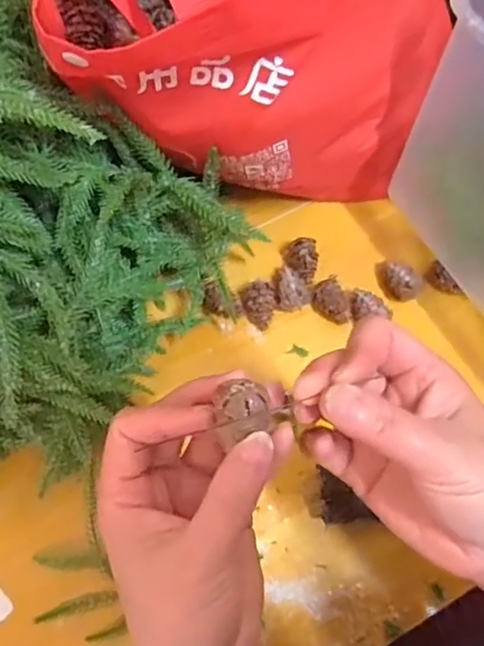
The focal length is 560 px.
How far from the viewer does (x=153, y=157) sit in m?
0.35

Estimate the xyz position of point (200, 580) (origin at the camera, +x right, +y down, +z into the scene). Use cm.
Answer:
(-1.5, 9.6, 20.8)

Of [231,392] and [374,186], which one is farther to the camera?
[374,186]

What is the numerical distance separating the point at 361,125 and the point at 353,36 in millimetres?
65

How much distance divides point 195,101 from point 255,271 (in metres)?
0.16

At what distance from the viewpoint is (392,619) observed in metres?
0.35

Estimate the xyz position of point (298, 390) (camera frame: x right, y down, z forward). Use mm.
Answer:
(22, 26, 214)

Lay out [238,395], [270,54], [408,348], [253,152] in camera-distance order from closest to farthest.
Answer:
[238,395]
[408,348]
[270,54]
[253,152]

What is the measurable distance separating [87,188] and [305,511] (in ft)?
0.83

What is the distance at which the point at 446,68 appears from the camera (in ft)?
1.14

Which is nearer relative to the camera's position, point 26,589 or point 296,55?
point 296,55

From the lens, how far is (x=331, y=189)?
17.35 inches

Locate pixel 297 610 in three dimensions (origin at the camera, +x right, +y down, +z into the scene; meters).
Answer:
(0.035, 0.182, 0.355)

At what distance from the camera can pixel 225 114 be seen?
0.32 meters

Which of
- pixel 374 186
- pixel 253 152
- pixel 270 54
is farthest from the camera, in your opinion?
pixel 374 186

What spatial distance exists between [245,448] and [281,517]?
18.7cm

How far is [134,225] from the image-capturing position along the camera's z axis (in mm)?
372

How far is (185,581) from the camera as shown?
20.8cm

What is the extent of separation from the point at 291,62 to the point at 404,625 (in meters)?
0.34

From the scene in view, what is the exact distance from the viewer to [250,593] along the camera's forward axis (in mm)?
234

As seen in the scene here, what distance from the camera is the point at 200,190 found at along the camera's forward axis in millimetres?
359

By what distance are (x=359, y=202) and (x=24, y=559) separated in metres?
0.36

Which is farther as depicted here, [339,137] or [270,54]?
[339,137]
